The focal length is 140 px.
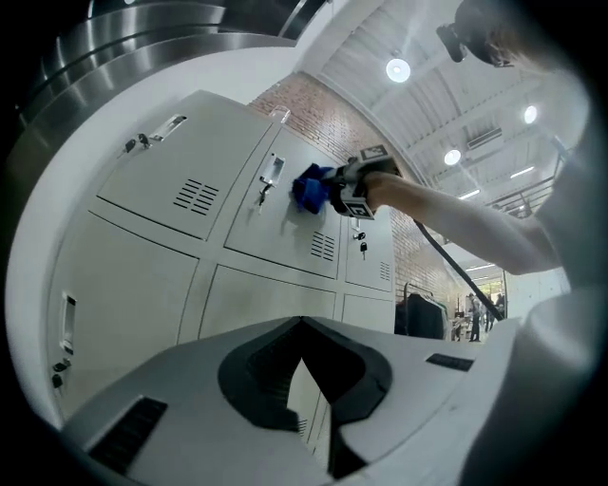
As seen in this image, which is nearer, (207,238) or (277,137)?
(207,238)

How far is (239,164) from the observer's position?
28.0 cm

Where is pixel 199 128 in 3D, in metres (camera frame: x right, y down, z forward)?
(-0.254, -0.276, 0.244)

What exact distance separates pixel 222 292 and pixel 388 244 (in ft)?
1.859

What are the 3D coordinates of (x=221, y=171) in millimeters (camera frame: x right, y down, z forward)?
(-172, -148, 255)

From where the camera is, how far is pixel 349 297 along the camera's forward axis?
0.344 meters

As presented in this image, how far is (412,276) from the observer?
1.576 metres

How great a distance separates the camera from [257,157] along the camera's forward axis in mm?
312

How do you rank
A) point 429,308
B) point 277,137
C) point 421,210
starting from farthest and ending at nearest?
point 429,308, point 277,137, point 421,210

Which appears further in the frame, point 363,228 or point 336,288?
point 363,228

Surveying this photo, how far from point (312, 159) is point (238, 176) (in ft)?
0.808

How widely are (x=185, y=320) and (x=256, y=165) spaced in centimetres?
33.5

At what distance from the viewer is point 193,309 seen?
173 millimetres

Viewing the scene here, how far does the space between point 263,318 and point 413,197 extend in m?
0.334

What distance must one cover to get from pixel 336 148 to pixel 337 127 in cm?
58.7

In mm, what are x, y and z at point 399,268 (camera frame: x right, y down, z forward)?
(1038, 282, 1401)

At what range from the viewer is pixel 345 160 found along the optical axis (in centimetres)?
139.2

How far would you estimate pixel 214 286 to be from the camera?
201mm

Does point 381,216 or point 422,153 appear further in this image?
point 422,153

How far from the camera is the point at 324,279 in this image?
318mm

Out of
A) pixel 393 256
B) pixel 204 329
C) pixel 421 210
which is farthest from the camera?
pixel 393 256

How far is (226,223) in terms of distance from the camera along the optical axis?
0.777 feet

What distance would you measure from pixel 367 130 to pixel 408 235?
2276 mm
